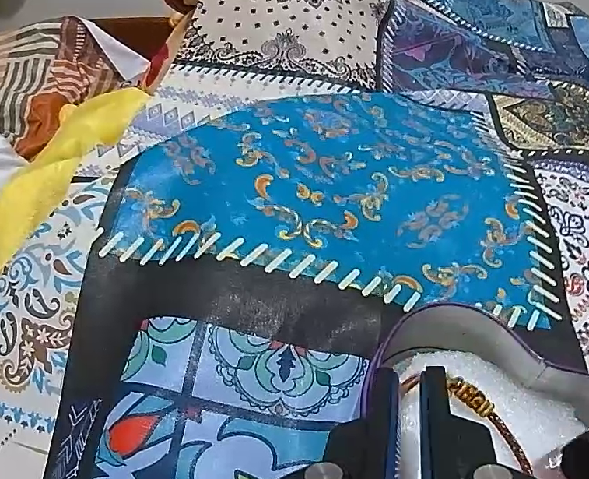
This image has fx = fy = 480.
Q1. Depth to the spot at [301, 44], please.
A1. Around 18.7 inches

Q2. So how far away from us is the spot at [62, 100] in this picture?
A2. Around 28.0 inches

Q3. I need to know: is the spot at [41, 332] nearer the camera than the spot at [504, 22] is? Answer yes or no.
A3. Yes

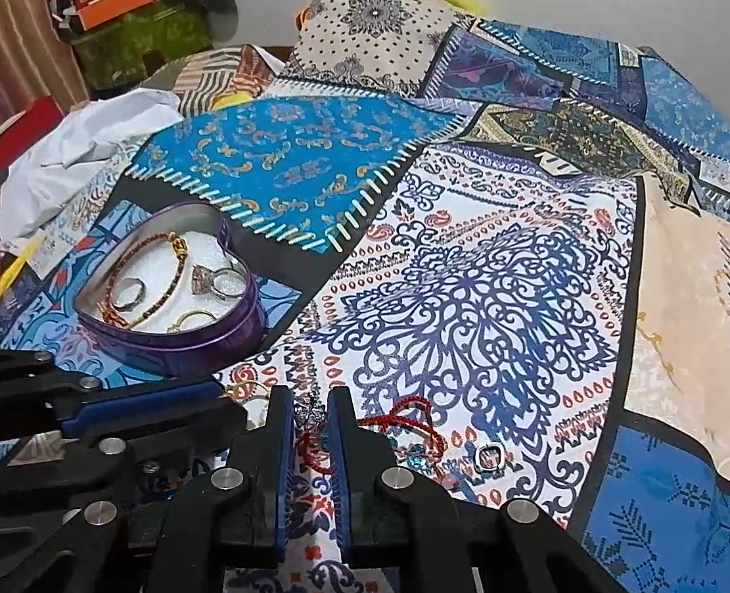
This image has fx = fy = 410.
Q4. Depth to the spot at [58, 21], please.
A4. Around 39.2 inches

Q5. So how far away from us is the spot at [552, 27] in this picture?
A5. Around 40.6 inches

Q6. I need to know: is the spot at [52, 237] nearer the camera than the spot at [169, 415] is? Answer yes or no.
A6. No

